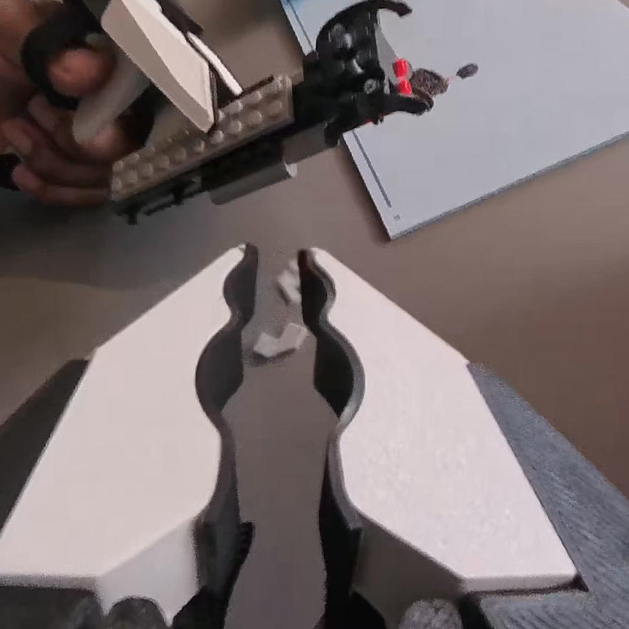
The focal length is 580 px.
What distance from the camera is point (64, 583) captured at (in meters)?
0.06

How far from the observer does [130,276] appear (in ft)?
0.88

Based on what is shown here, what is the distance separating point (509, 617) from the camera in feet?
0.21

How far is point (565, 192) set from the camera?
0.694 feet

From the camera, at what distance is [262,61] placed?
1.050ft

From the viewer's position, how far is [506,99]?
242 mm

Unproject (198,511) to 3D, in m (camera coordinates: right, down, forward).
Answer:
(-0.015, 0.024, 0.071)

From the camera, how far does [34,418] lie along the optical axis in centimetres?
8.1

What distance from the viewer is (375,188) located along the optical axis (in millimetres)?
241

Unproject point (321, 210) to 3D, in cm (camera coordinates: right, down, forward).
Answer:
(0.2, -4.5, 24.8)

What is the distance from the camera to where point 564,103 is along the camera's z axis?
23.1 cm
